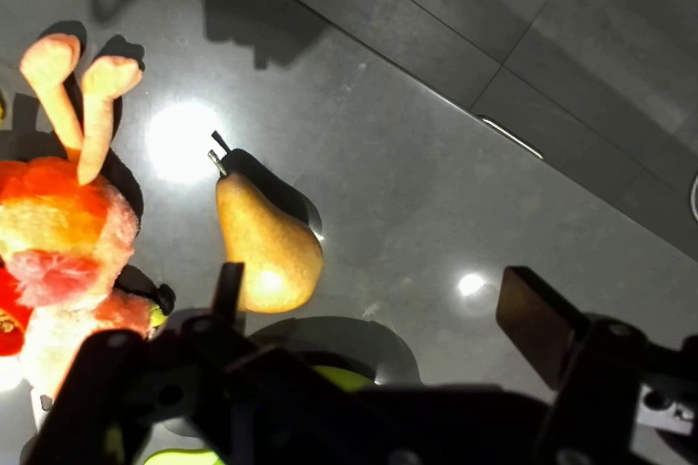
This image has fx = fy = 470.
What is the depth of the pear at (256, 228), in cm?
30.7
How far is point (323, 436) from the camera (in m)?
0.074
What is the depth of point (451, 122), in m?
0.338
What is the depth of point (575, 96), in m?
1.338
